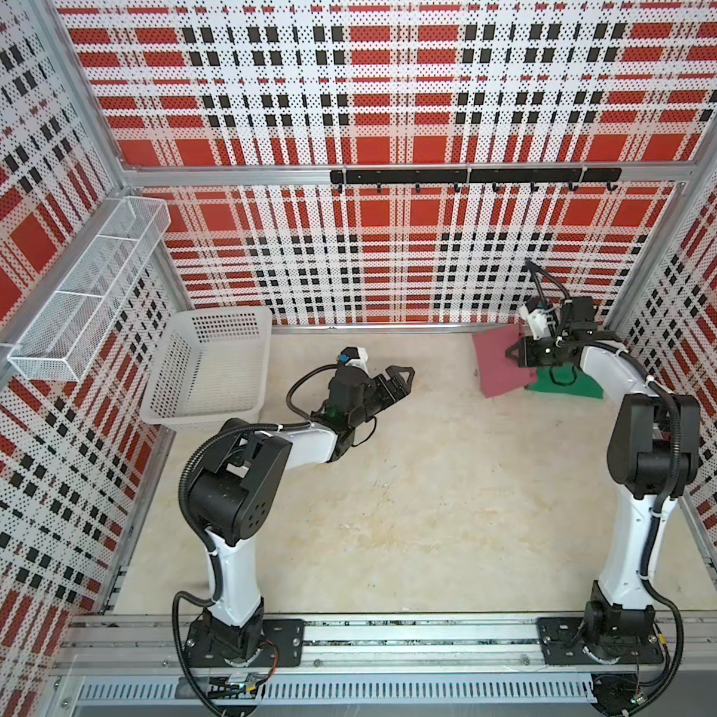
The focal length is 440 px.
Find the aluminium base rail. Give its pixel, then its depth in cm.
(157, 642), 76.4 cm
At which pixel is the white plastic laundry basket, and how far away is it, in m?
(211, 364), 1.159 m
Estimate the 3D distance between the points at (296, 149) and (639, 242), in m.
0.829
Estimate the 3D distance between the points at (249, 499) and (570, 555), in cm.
65.3
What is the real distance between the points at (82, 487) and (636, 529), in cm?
93.2
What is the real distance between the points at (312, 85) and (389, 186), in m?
0.246
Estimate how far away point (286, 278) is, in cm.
115.9
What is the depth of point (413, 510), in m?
0.903
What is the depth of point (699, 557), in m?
0.847
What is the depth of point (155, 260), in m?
1.047
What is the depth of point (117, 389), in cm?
92.4
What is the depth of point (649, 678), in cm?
72.3
